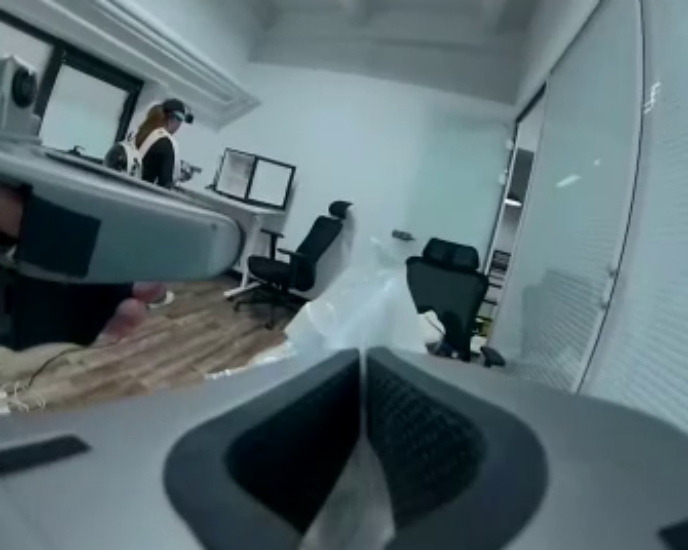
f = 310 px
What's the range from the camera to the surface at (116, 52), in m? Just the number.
1.855
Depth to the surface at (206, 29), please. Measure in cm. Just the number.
238.6
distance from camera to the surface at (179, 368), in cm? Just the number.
178.5
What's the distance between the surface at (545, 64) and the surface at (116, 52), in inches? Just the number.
137.9
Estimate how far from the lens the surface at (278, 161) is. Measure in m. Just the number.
2.877
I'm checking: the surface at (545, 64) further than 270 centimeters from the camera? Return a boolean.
False
